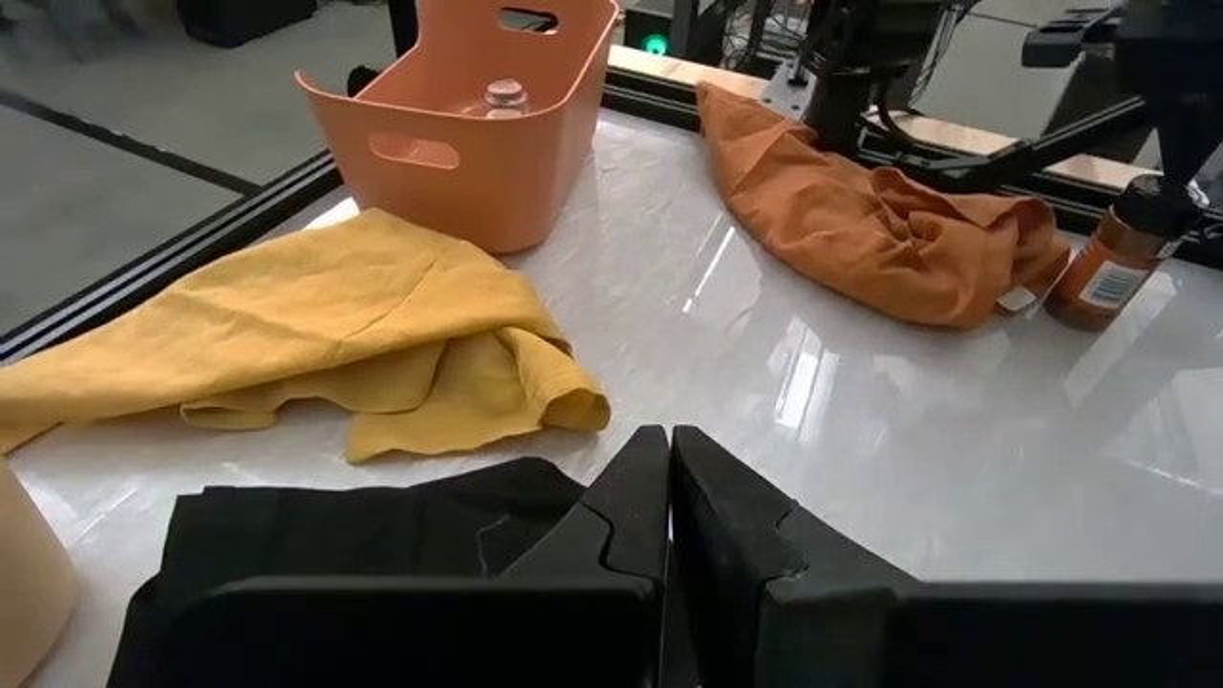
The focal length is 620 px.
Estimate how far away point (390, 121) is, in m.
0.382
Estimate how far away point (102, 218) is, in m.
1.884
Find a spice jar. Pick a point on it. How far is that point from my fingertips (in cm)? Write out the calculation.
Where the fingertips would meet: at (673, 457), depth ≈ 11.0 cm
Spice jar: at (1153, 213), depth ≈ 39.2 cm
Ahead = object depth − fingertip depth = 39.2 − 11.0 = 28.2 cm
Right of the fingertips ≈ 33.4 cm
Down from the fingertips ≈ -10.6 cm
Straight-line distance = √(ahead² + right² + down²) = √(28.2² + 33.4² + (-10.6)²) = 45.0 cm
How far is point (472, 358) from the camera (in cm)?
36.2
